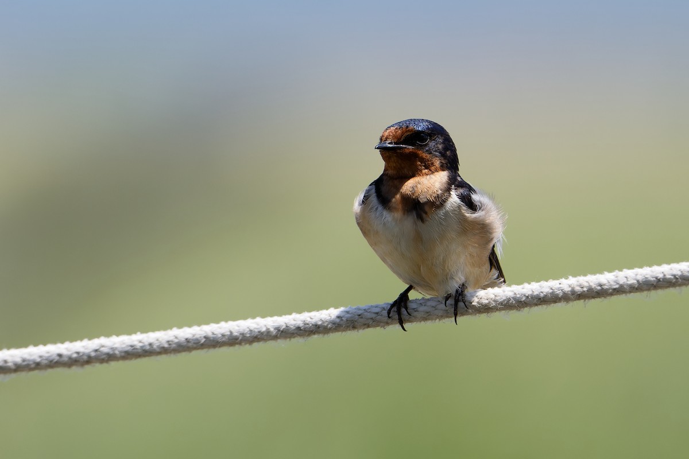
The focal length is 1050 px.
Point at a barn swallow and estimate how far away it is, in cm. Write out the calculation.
Position in the image: (428, 218)
Edges: (395, 123), (465, 307)
Size in the image = √((465 − 395)² + (307 − 123)²) = 197 px
Actual size ≈ 6.8 cm
Depth = focal length × actual size ÷ size in the image = 1050 × 6.8 ÷ 197 = 36.2 cm
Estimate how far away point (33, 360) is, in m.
0.290
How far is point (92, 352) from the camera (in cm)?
29.3
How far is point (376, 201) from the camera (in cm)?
36.8
